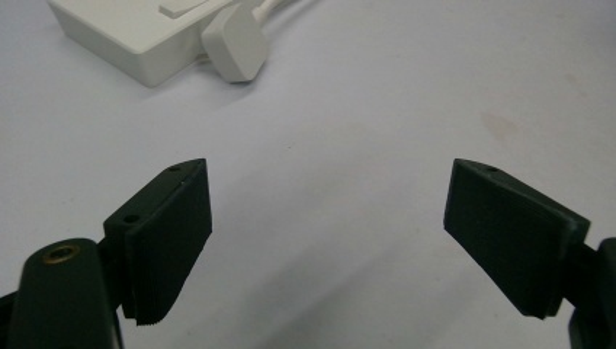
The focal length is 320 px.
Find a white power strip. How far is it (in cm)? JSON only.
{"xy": [148, 35], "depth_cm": 17.6}
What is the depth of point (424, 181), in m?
0.16
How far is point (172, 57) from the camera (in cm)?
18.6
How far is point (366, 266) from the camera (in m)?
0.14
